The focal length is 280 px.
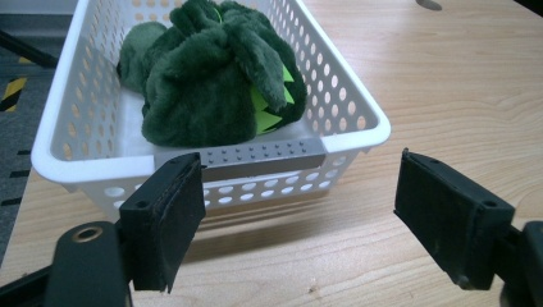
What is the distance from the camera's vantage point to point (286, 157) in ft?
0.43

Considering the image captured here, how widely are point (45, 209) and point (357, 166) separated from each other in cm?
22.7

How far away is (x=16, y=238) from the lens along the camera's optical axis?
0.16m

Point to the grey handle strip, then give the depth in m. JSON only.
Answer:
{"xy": [263, 156], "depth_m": 0.130}

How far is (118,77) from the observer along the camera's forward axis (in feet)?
0.79

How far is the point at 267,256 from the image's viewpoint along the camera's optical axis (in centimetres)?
17.8

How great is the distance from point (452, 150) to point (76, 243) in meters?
0.30

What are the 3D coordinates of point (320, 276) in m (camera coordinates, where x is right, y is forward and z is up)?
(0.031, 0.174, -0.078)

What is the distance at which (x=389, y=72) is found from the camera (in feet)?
1.10

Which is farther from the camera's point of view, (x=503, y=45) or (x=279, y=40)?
(x=503, y=45)

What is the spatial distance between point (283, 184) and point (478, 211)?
0.402ft

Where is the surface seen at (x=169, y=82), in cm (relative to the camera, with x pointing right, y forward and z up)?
(-6.2, 16.9, 4.3)

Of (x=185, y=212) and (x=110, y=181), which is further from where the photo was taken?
(x=110, y=181)

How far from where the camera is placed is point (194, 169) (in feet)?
0.29

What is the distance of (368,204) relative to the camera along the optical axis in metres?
0.21

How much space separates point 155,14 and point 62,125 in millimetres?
218

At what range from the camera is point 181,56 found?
164 millimetres

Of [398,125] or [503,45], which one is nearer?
[398,125]
